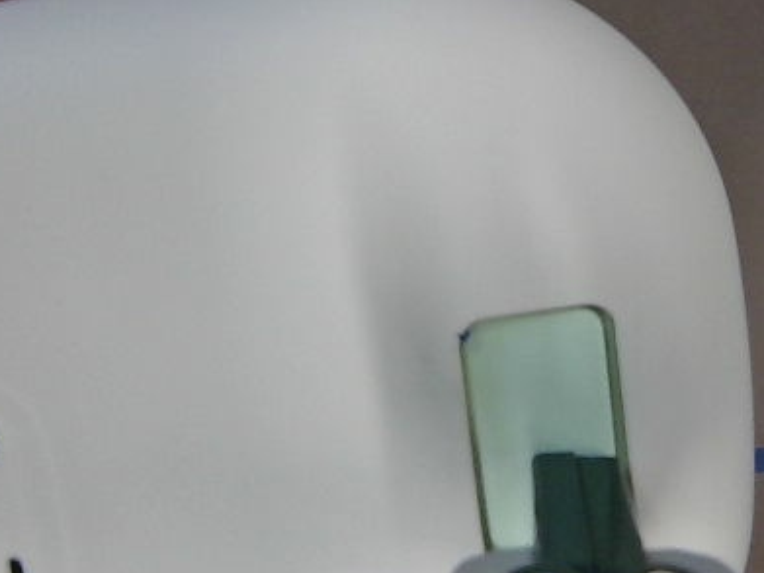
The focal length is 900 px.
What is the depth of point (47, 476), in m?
0.15
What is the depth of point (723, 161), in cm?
33.1
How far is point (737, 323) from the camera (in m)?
0.16
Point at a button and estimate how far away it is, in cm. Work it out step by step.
Position in the image: (540, 390)
Endpoints: (471, 436), (624, 419)
Span in pixels = √((624 − 471)² + (436 − 419)²) = 154 px
True span ≈ 2.6 cm
Depth = focal length × true span / span in pixels = 900 × 2.6 / 154 = 15.2 cm
